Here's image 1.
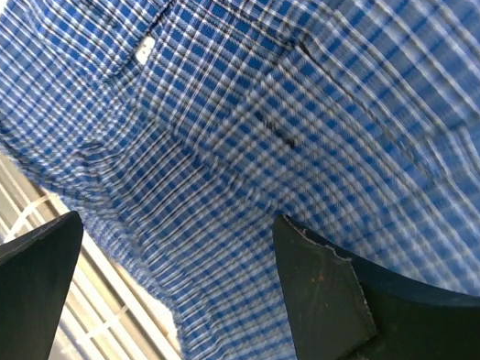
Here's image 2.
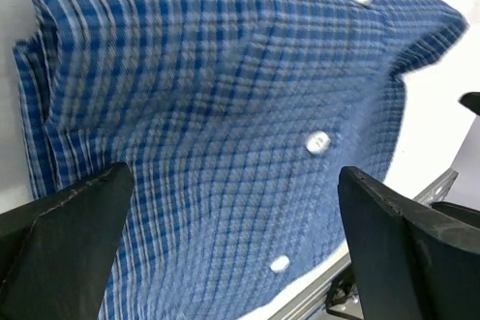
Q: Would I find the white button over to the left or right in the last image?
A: right
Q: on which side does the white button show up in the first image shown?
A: left
